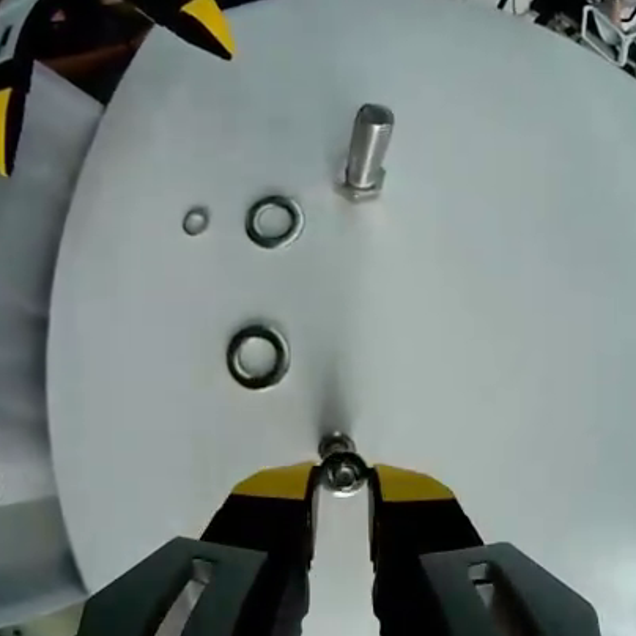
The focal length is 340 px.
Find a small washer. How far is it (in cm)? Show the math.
Position in the image: (273, 203)
Endpoints: (246, 221), (303, 221)
Size in the image = 303 − 246 = 57 px
True size ≈ 3.5 cm
Depth = focal length × true size ÷ size in the image = 340 × 3.5 ÷ 57 = 20.9 cm
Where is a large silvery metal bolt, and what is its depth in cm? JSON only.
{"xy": [373, 118], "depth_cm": 13.7}
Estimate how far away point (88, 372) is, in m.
0.172
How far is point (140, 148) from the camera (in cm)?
20.2
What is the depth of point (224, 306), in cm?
18.3
